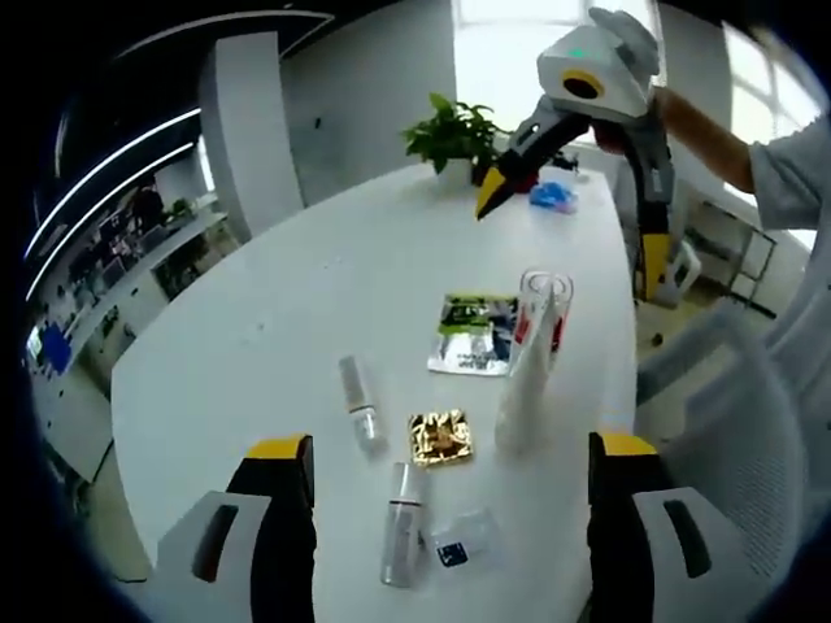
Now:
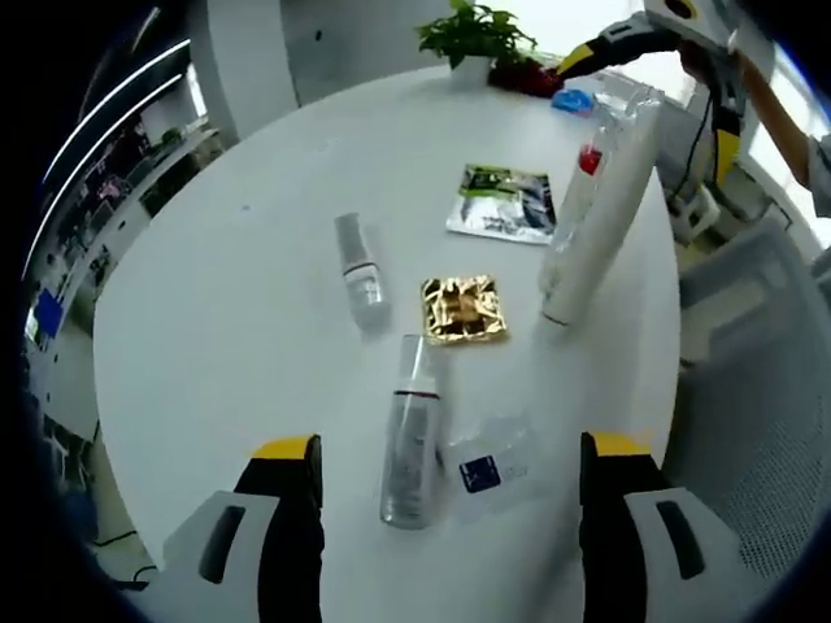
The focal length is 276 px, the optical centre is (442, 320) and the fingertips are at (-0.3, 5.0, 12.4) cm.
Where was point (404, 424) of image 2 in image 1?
[396, 523]
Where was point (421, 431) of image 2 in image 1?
[408, 527]
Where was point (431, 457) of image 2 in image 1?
[415, 543]
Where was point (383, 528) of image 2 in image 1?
[383, 588]
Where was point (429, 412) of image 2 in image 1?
[413, 515]
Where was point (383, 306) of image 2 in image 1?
[379, 440]
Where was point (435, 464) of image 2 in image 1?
[418, 547]
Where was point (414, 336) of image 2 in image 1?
[401, 464]
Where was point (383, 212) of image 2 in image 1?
[378, 348]
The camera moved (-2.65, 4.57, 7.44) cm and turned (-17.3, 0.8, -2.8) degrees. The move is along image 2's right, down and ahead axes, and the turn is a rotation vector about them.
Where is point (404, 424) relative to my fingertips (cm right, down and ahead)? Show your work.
Match in image 1: (396, 523)
Lens distortion: too large to triangulate
Depth ≈ 14.9 cm
Right of the camera ≈ -2.2 cm
Down from the camera ≈ 6.0 cm
Offset = (right, down, depth) - fingertips = (-2.2, 6.0, 14.9) - (-0.3, 5.0, 12.4) = (-1.9, 1.0, 2.5) cm
Between the fingers? no
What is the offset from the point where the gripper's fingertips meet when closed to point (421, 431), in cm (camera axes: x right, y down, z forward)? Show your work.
Match in image 1: (408, 527)
Lens distortion: too large to triangulate
Depth ≈ 14.8 cm
Right of the camera ≈ -1.2 cm
Down from the camera ≈ 6.3 cm
Offset = (right, down, depth) - fingertips = (-1.2, 6.3, 14.8) - (-0.3, 5.0, 12.4) = (-0.9, 1.3, 2.4) cm
Between the fingers? no
